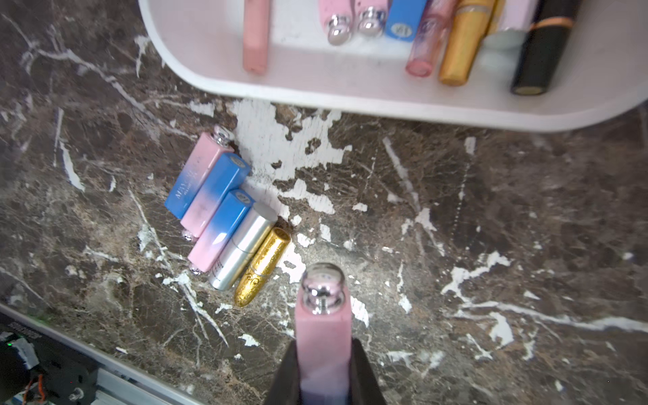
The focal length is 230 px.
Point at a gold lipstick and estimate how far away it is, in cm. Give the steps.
Location: (464, 35)
Endpoints: (449, 36), (479, 44)
Size in pixels = √((479 − 449)² + (44 − 36)²) = 31 px
Real size ≈ 1.7 cm
Distance from the camera = focal length × real size / size in pixels = 230 × 1.7 / 31 = 12.6 cm
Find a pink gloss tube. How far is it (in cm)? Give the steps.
Location: (437, 14)
Endpoints: (417, 31), (443, 40)
Size in pixels = √((443 − 417)² + (40 − 31)²) = 28 px
Real size ≈ 1.7 cm
Distance from the camera = focal length × real size / size in pixels = 230 × 1.7 / 28 = 14.0 cm
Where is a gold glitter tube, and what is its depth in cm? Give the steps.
Location: (264, 262)
Endpoints: (238, 305), (283, 229)
Size in pixels = √((283 − 238)² + (305 − 229)²) = 88 px
Real size ≈ 7.2 cm
Distance from the camera = focal length × real size / size in pixels = 230 × 7.2 / 88 = 18.8 cm
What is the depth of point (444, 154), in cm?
16.2
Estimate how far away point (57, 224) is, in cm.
24.2
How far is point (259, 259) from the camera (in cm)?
18.2
